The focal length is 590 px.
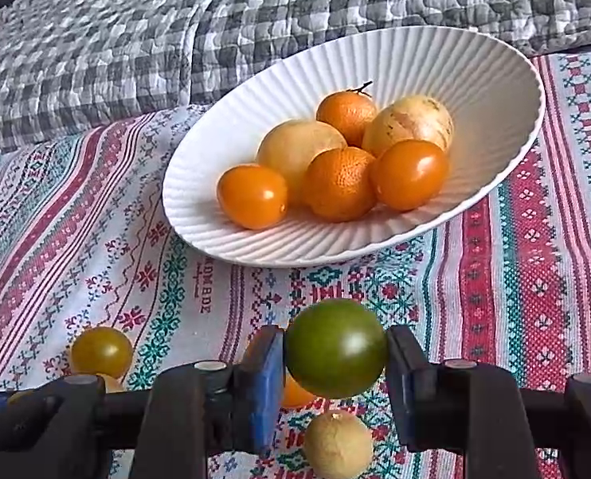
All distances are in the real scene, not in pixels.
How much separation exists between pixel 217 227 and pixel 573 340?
180 millimetres

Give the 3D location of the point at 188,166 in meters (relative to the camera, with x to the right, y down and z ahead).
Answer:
(-0.064, -0.043, 0.348)

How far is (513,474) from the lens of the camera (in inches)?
2.54

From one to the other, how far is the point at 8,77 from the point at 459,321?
1.793ft

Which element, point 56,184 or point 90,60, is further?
point 90,60

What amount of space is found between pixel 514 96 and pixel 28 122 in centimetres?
45.5

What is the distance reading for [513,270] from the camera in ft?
0.773

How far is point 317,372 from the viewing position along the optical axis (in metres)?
0.138

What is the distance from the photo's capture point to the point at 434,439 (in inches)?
3.94

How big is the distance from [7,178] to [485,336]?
45.7 cm

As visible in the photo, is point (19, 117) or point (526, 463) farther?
point (19, 117)

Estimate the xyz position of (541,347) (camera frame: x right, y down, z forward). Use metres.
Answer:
(0.096, 0.044, 0.217)

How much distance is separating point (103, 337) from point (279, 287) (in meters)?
0.092

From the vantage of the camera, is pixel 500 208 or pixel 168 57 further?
pixel 168 57

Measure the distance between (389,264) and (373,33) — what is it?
191 mm

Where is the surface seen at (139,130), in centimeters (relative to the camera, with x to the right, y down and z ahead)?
(-12.4, -8.5, 45.3)

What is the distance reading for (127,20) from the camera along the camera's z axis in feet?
1.701

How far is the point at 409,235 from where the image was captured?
0.759 ft

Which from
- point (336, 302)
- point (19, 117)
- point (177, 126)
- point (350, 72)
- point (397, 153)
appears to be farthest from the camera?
point (19, 117)

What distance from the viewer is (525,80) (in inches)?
11.32

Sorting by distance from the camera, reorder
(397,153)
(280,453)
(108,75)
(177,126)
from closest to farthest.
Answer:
(280,453), (397,153), (177,126), (108,75)

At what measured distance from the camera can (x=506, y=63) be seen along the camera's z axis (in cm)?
30.7

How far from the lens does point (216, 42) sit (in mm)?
462
